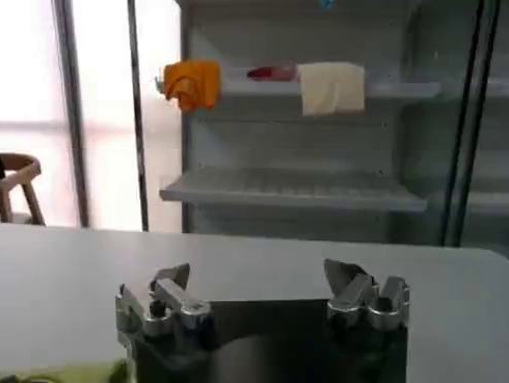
<question>Set the gripper width for the fabric seen at column 331, row 80: how wide is it, in cm? Digits only.</question>
<answer>18.9</answer>
<question>Planning a pinch grasp: is the orange cloth narrower than the 30 cm finger gap? Return a boolean.</question>
<answer>true</answer>
